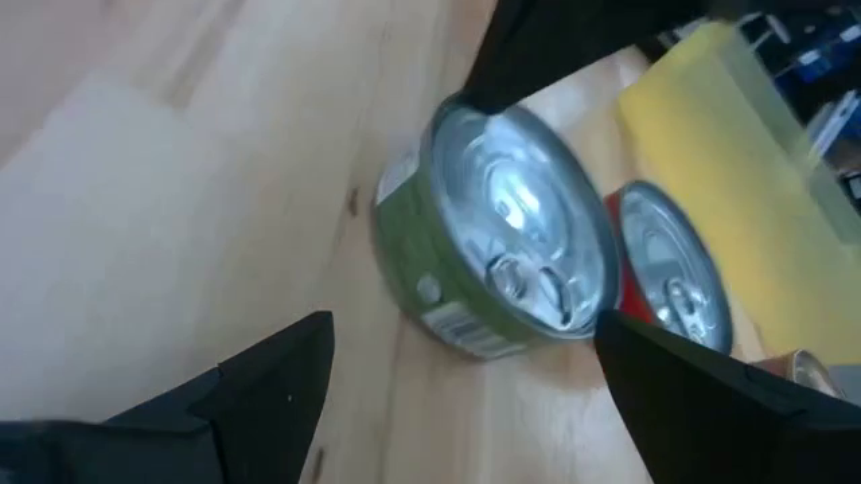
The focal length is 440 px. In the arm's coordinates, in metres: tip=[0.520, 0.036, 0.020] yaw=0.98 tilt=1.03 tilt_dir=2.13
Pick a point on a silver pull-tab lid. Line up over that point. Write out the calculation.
Silver pull-tab lid: pixel (518, 230)
Spot straight below the gripper: (414, 351)
Gap right in the image ≈ 0.017 m
Gap up in the image ≈ 0.032 m
Image right, in the arm's axes = (cos(yaw), sin(yaw)) = (cos(0.98), sin(0.98)) = (0.557, 0.830)
Image up, in the arm's axes = (-sin(yaw), cos(yaw)) = (-0.830, 0.557)
Move = gap right × image right + gap up × image up = 0.017 × (0.557, 0.830) + 0.032 × (-0.830, 0.557) = (-0.017, 0.032) m
New position = tip + move = (0.520, 0.036) + (-0.017, 0.032) = (0.503, 0.068) m
Length of the move = √((-0.017)² + 0.032²) = 0.036 m
Lined up before the move (within 0.02 m)? 0.036 ≥ 0.02, so no
